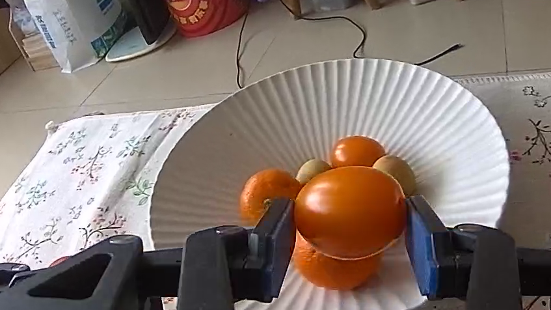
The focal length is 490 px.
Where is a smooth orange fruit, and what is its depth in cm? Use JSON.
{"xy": [350, 212], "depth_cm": 12.7}
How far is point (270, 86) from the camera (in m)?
0.34
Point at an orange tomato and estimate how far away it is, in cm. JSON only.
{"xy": [354, 151], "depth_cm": 28.7}
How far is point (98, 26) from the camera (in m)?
1.47
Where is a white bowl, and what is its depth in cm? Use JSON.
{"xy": [289, 118], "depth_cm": 33.3}
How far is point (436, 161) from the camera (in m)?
0.28
